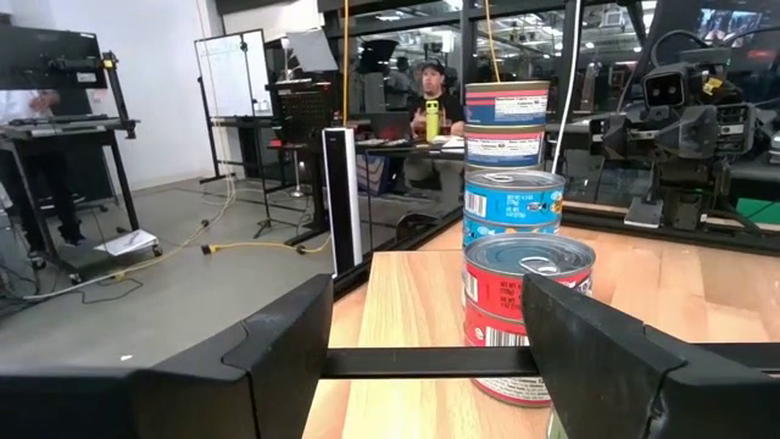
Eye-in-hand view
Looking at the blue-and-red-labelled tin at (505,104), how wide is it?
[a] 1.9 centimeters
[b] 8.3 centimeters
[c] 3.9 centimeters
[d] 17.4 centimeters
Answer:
c
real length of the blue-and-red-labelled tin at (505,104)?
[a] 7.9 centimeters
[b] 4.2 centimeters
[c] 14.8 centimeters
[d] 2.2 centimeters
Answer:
a
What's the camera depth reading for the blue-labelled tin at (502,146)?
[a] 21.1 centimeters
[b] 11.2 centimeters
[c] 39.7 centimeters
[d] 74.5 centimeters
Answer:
c
